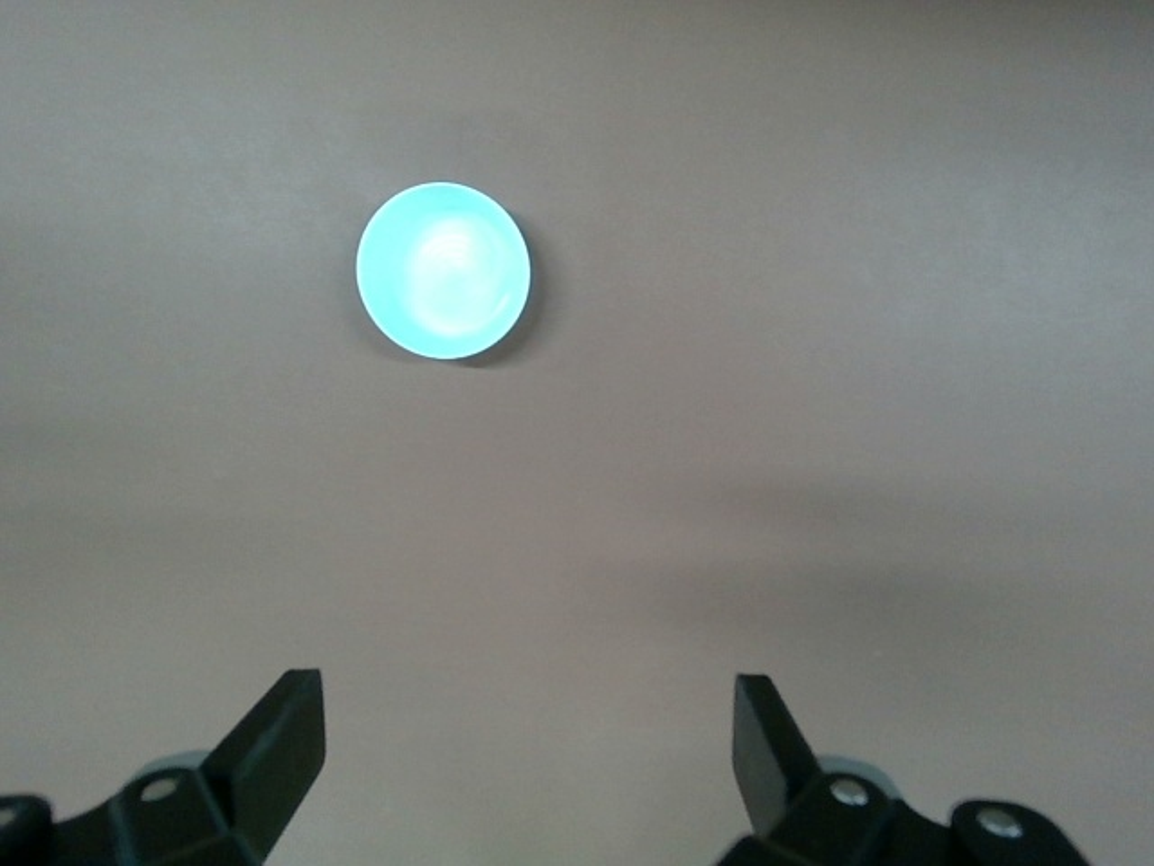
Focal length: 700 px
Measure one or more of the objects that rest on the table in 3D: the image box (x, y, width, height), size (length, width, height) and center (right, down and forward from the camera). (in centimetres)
light blue bowl: [357, 182, 173, 177]; [12.1, 12.0, 2.6]; [-9.7, -11.7, 51.4] cm

